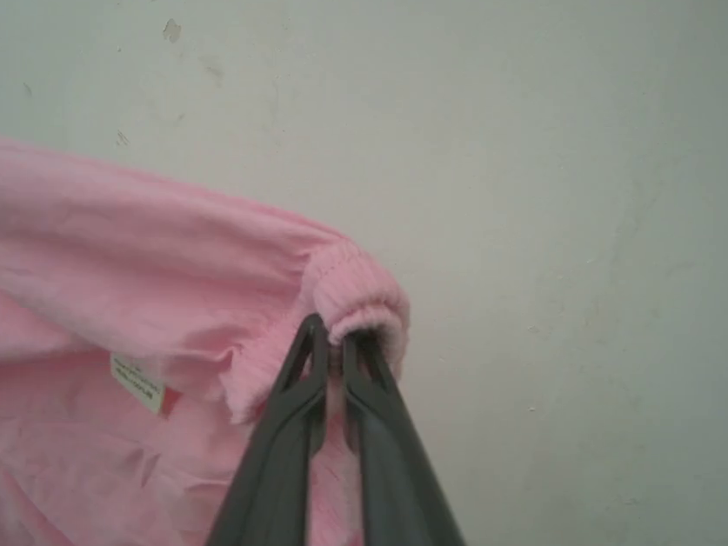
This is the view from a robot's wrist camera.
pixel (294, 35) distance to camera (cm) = 31
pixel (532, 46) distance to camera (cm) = 26
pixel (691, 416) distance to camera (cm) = 26
